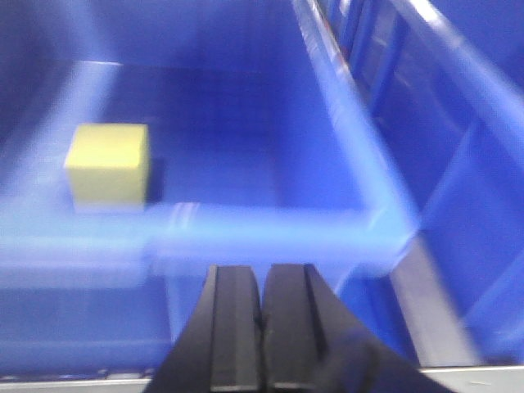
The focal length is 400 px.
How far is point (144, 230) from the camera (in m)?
0.180
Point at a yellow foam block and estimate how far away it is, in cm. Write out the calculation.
Pixel: (106, 164)
Edges: (64, 167), (148, 167)
Size in pixels = 148 − 64 = 84 px
Real size ≈ 7.2 cm
Depth = focal length × real size ÷ size in pixels = 400 × 7.2 ÷ 84 = 34.3 cm
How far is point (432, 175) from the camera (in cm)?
37.1
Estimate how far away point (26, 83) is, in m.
0.503
